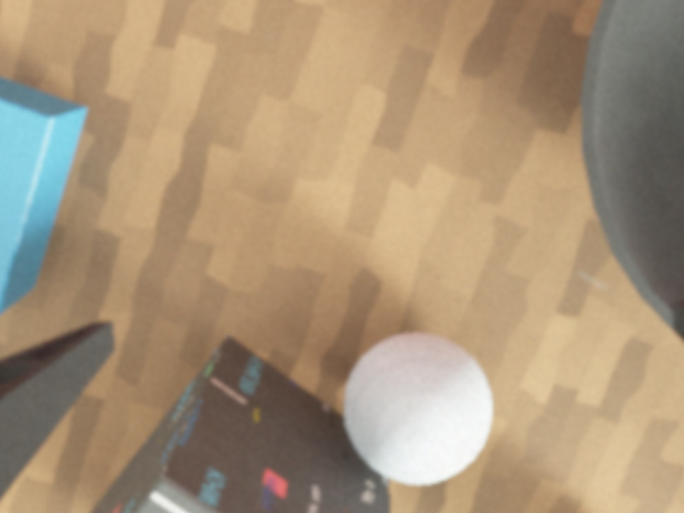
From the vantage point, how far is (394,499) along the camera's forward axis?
0.879 feet

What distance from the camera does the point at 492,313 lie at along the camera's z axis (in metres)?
0.25

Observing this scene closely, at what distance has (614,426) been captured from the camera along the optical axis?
25.9 centimetres

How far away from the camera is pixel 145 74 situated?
23.6 cm

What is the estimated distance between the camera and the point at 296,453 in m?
0.22

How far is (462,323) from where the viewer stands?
0.826ft

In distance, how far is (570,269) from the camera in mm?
246

